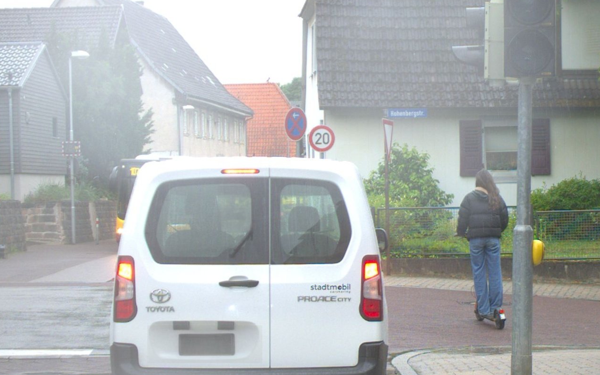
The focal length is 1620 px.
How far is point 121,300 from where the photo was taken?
1006 centimetres

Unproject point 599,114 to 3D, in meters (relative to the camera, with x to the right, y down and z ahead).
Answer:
(6.77, -1.63, 36.59)

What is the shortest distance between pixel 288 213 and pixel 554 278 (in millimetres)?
16976

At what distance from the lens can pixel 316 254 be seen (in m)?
9.99

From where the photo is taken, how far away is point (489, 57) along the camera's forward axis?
12.7m

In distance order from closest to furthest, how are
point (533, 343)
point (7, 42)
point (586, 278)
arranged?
point (533, 343) → point (586, 278) → point (7, 42)

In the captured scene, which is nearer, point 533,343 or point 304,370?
point 304,370

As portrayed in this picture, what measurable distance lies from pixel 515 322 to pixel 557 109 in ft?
58.6

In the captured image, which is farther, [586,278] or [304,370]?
[586,278]

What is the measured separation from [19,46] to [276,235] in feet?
158

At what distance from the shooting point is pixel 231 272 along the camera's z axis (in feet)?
32.8

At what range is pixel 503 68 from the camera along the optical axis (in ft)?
41.3

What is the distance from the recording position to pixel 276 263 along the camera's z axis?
9.98m

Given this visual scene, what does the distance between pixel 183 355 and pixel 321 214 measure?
47.7 inches

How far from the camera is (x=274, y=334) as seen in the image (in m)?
9.96

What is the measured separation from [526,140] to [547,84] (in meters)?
1.36

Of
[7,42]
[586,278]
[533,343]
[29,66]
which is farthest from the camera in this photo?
[7,42]

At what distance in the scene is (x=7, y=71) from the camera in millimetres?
54458

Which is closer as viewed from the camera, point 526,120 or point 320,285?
point 320,285

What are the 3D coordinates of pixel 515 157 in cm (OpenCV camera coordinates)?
(492, -68, 3686)

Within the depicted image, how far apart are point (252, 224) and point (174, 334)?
0.82 meters

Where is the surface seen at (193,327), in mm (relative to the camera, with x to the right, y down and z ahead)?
(-652, 854, 9954)

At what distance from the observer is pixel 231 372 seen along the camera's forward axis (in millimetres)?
9949
